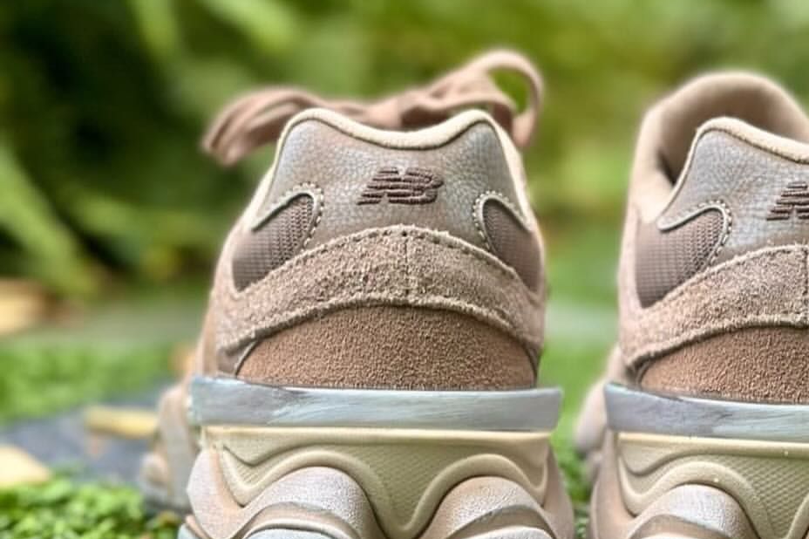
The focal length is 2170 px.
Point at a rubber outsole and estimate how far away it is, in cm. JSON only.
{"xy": [371, 503], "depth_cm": 49.7}
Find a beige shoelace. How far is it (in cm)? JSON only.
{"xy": [386, 112], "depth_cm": 57.3}
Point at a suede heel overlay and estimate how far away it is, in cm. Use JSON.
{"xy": [379, 284], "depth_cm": 50.7}
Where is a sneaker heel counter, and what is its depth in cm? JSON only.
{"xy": [386, 262], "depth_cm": 50.7}
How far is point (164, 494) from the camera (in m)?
0.60
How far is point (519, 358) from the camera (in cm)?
52.6
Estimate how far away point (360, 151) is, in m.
0.52
